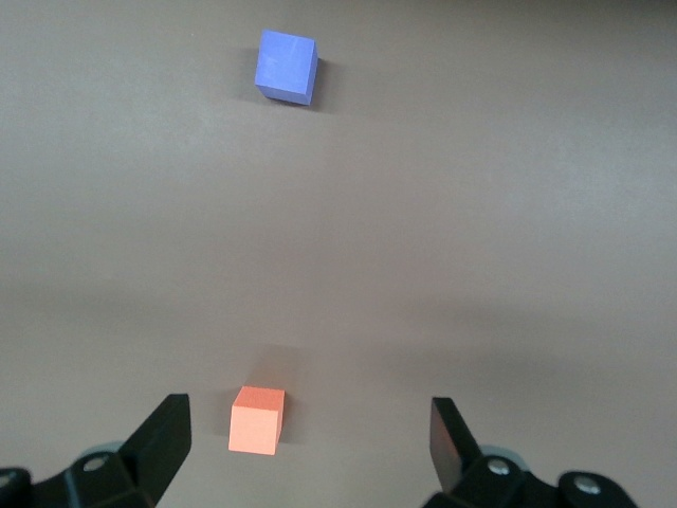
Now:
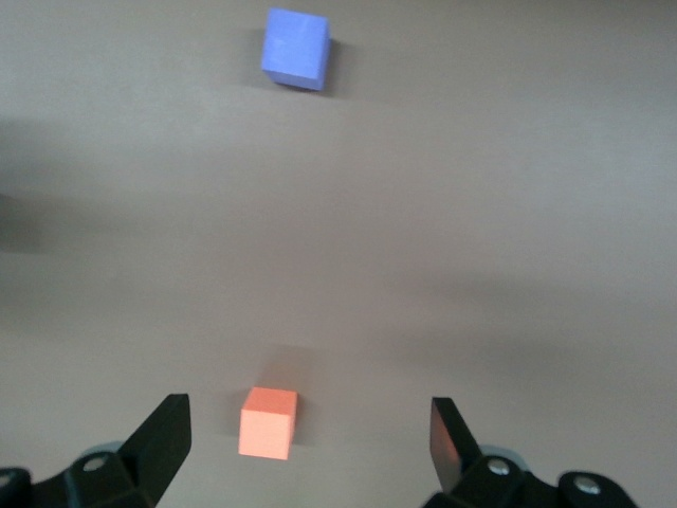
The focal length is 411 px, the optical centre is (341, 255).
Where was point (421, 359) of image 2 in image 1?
[403, 357]
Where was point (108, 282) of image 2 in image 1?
[104, 283]
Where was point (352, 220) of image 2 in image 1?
[338, 226]
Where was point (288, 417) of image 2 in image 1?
[276, 414]
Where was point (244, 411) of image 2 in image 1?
[235, 407]
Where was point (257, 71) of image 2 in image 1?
[251, 86]
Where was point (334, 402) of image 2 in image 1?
[321, 400]
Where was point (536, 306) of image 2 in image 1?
[510, 307]
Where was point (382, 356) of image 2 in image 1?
[366, 355]
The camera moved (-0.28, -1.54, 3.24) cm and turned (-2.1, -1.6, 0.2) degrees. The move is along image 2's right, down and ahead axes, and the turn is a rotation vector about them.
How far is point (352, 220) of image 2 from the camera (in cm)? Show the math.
In image 1: (338, 226)
Lens distortion: small
Corrected for the turn = (338, 226) rotated by (2.1, 1.6, -0.2) degrees = (349, 211)
Shift in y = 211 - 220 = -9 px, too small to triangulate
Estimated depth ~ 50.8 cm
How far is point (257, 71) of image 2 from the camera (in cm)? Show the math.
In image 1: (251, 86)
Lens distortion: small
Corrected for the turn = (251, 86) rotated by (2.1, 1.6, -0.2) degrees = (261, 69)
Shift in x = 261 - 257 = 4 px, too small to triangulate
Estimated depth ~ 47.7 cm
